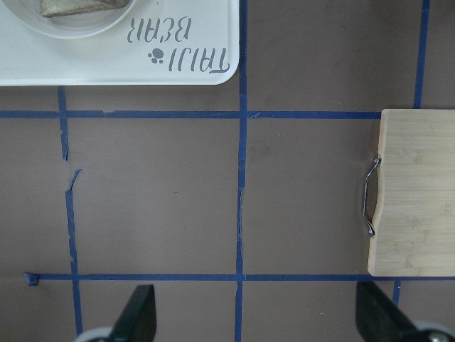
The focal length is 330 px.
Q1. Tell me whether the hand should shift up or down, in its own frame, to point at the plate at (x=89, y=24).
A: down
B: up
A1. B: up

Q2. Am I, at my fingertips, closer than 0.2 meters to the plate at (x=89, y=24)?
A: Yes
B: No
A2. B: No

